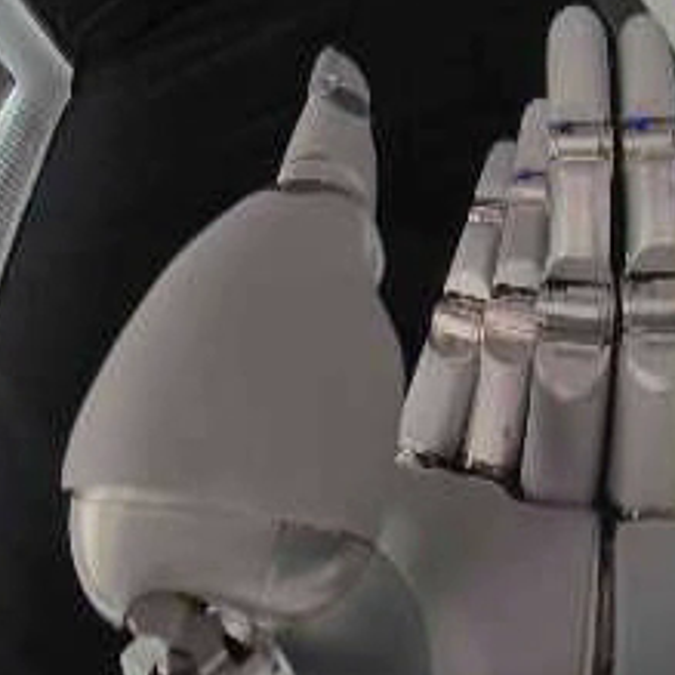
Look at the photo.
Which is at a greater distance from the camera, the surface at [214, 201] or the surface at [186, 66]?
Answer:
The surface at [186, 66]
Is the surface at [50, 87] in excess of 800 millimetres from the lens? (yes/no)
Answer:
Yes
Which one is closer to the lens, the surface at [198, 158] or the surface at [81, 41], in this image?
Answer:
The surface at [198, 158]
